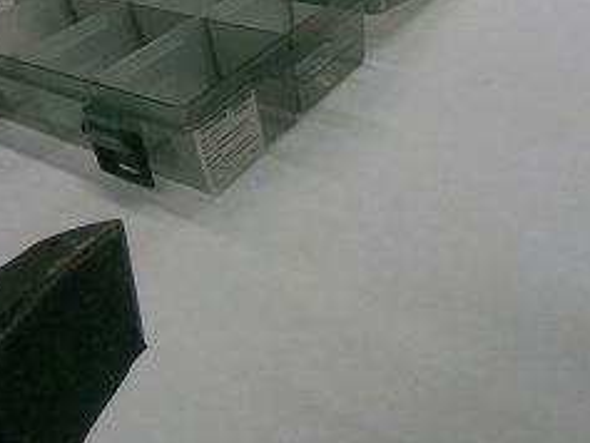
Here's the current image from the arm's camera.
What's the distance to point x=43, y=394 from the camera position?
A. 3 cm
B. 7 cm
B.

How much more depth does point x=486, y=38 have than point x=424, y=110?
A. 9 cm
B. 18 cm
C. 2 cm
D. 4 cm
D.

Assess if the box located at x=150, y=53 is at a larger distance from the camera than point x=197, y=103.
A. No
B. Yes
B.

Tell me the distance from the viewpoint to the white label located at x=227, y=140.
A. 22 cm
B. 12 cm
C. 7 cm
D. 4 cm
A.

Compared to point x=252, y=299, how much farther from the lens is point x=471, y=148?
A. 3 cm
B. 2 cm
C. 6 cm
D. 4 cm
D.

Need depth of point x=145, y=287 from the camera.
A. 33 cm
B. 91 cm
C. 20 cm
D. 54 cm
C.

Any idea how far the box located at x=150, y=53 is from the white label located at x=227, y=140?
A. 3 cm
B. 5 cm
B.

